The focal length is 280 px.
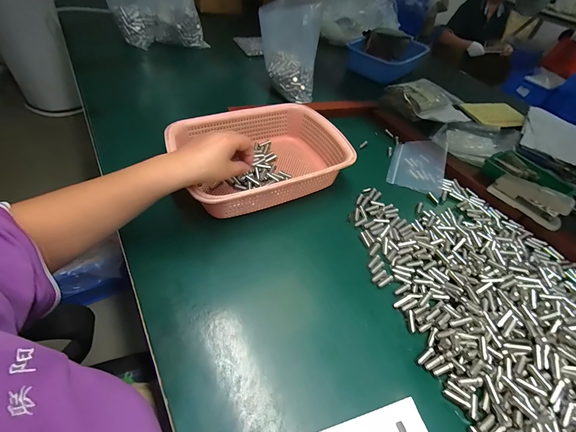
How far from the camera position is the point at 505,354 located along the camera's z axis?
0.35m

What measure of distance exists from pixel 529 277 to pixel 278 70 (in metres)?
0.66

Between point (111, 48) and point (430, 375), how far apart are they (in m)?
1.42

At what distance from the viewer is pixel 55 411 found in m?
0.20

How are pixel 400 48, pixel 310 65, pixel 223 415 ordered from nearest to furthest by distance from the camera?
1. pixel 223 415
2. pixel 310 65
3. pixel 400 48

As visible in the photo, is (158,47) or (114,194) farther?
(158,47)

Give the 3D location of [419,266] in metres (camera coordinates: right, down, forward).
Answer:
(0.202, 0.077, 0.437)

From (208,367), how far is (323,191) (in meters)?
0.34

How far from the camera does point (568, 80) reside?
72.55 inches

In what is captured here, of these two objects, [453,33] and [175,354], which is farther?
[453,33]

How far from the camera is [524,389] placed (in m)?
0.32

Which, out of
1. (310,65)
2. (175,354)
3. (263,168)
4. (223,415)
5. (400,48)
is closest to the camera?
(223,415)

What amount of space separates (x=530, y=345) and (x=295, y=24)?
2.255 ft

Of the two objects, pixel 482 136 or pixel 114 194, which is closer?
pixel 114 194

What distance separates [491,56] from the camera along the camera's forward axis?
78.01 inches

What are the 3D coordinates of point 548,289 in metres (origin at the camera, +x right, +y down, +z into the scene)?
(0.361, 0.101, 0.396)

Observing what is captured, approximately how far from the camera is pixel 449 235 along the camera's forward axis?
18.83 inches

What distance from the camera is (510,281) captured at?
1.348 ft

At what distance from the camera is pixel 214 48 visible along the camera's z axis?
1.01 meters

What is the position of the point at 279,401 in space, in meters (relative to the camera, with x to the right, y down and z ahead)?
(-0.009, 0.199, 0.308)

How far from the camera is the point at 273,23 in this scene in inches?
23.67

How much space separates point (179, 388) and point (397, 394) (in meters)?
0.25

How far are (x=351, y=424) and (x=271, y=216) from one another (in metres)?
0.30
